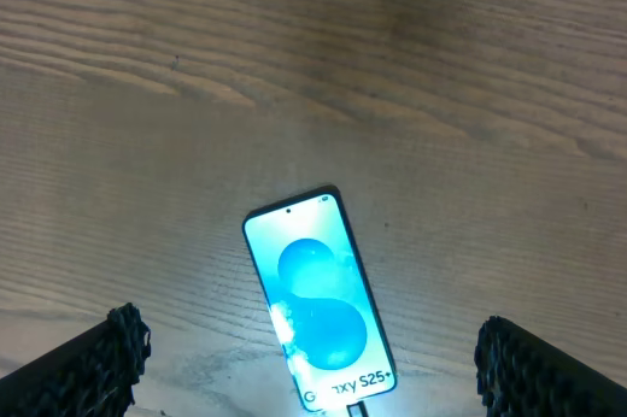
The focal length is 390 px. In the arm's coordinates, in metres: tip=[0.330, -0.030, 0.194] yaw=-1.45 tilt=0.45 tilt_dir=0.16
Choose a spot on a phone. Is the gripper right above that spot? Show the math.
Phone: at (329, 333)
Spot straight below the gripper: (314, 244)
Gap right in the picture ≈ 0.011 m
Gap up in the picture ≈ -0.066 m
Picture right, in the arm's axes = (cos(yaw), sin(yaw)) = (cos(-1.45), sin(-1.45)) = (0.121, -0.993)
Picture up, in the arm's axes = (-sin(yaw), cos(yaw)) = (0.993, 0.121)
Move = gap right × picture right + gap up × picture up = 0.011 × (0.121, -0.993) + (-0.066) × (0.993, 0.121) = (-0.064, -0.019) m
Goal = tip + move = (0.330, -0.030) + (-0.064, -0.019) = (0.266, -0.049) m
Distance to move = √((-0.064)² + (-0.019)²) = 0.067 m
Lined up (within 0.02 m)? 0.067 ≥ 0.02, so no
